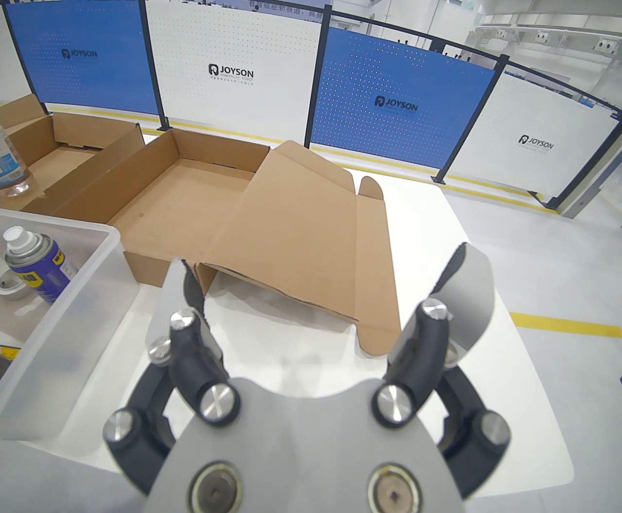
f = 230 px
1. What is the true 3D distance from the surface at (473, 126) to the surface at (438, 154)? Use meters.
0.36 meters
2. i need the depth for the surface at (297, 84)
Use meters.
2.01 meters
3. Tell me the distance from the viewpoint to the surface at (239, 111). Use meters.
2.22 meters
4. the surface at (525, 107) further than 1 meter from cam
yes
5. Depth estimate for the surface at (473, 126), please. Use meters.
2.04 meters
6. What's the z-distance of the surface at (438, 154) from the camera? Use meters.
2.29 meters
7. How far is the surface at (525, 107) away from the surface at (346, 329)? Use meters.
2.71 meters
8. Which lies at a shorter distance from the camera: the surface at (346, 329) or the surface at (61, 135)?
the surface at (346, 329)
